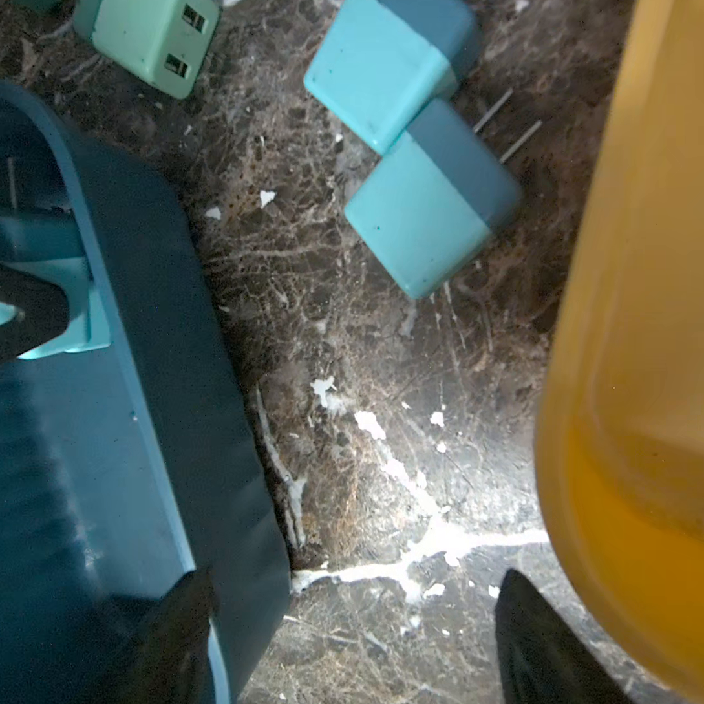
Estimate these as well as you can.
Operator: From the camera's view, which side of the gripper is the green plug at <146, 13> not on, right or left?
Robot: right
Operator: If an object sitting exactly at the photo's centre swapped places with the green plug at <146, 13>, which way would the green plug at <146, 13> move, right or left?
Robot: right
